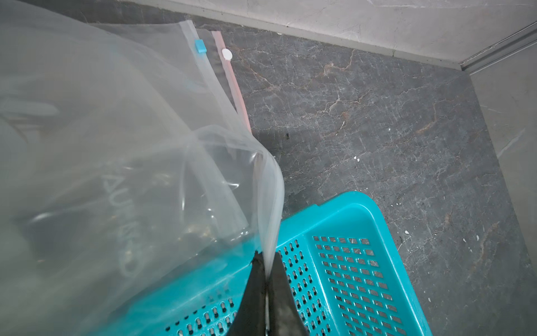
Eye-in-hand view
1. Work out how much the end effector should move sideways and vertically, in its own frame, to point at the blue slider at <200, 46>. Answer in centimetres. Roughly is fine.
left by 9, then up by 10
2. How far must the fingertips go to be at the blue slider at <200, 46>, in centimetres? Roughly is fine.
27
